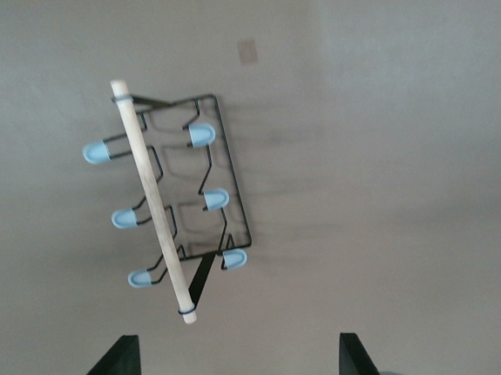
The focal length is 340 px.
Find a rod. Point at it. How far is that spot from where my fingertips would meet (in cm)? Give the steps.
Where the fingertips would meet: at (241, 340), depth ≈ 16.4 cm
Rod: at (152, 202), depth ≈ 31.2 cm
Ahead = object depth - fingertip depth = 31.2 - 16.4 = 14.8 cm
Right of the fingertips ≈ -9.2 cm
Down from the fingertips ≈ -7.2 cm
Distance = sqrt(ahead^2 + right^2 + down^2) = sqrt(14.8^2 + (-9.2)^2 + (-7.2)^2) = 18.9 cm
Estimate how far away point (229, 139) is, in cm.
47.9
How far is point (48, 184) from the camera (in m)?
0.496
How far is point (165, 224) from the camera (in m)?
0.320
